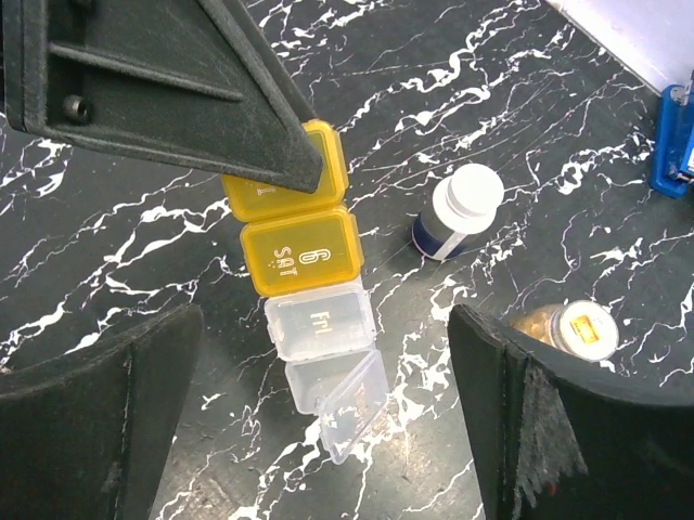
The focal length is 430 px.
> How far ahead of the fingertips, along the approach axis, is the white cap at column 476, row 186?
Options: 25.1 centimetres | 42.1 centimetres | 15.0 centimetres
15.0 centimetres
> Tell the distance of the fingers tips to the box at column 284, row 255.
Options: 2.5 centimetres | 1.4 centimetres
2.5 centimetres
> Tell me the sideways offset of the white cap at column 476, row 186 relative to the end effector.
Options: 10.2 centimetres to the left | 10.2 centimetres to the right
10.2 centimetres to the right
